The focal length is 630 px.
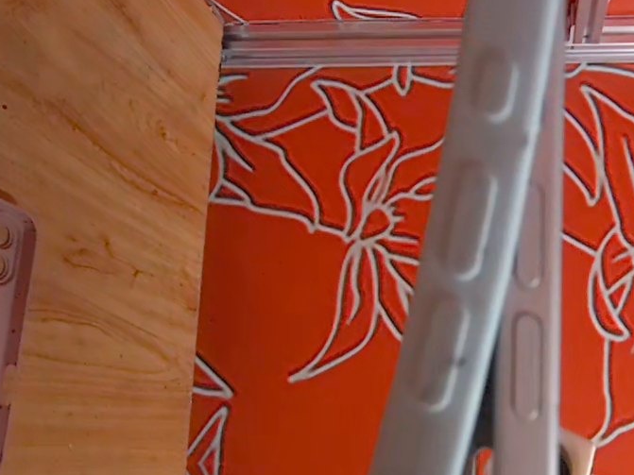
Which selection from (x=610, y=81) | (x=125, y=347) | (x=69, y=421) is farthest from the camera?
(x=610, y=81)

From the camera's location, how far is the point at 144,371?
1.890 ft

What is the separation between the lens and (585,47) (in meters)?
0.685

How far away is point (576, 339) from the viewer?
2.026ft

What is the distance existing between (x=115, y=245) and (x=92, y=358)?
0.084 metres

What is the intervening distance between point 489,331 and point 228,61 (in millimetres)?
782

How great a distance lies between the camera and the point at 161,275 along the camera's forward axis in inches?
23.95

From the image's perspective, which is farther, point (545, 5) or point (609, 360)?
point (609, 360)

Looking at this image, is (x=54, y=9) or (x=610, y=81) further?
(x=610, y=81)

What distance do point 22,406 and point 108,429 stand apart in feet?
0.281

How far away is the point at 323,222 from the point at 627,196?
338mm

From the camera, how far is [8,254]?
44.7 centimetres

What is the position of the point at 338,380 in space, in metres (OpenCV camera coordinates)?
(0.027, 0.142, 0.687)

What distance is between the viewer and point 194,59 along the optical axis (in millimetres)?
685

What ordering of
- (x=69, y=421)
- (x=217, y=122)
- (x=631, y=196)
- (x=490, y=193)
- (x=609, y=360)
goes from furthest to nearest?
(x=217, y=122)
(x=631, y=196)
(x=609, y=360)
(x=69, y=421)
(x=490, y=193)

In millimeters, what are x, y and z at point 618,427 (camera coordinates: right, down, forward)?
(302, 179, 580)

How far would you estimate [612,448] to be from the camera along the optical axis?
576 millimetres

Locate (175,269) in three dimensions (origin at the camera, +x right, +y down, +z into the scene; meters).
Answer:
(-0.116, 0.030, 0.629)

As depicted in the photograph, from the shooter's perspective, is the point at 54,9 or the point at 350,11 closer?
the point at 54,9

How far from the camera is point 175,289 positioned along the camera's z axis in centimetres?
62.7

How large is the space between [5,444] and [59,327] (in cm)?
8.3

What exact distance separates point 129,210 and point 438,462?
0.528 m

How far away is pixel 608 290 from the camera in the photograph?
0.621 metres
